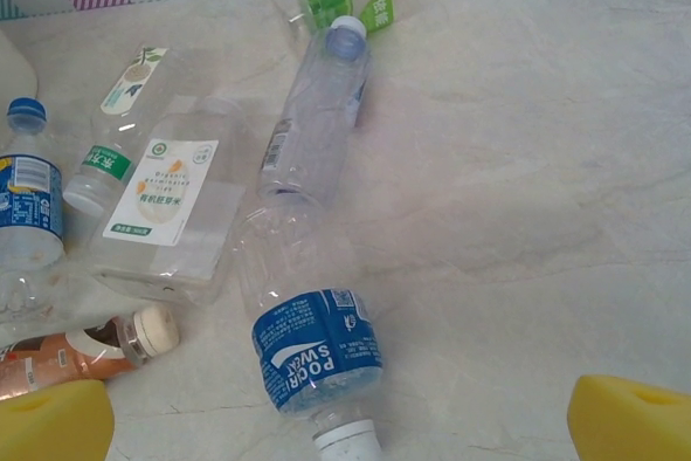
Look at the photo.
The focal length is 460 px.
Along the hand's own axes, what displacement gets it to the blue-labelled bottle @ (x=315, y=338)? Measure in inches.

left: 0.4 inches, down: 3.2 inches and forward: 4.6 inches

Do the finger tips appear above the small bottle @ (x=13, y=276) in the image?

no

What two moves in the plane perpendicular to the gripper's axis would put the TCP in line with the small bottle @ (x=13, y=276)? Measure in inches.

left: 8.7 inches and down: 3.8 inches

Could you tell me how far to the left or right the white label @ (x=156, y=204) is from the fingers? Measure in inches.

left: 4.9 inches

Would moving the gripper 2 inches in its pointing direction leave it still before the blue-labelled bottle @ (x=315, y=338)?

yes

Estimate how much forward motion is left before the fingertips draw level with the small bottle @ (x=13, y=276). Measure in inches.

about 7.8 inches

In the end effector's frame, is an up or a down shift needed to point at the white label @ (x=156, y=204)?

down

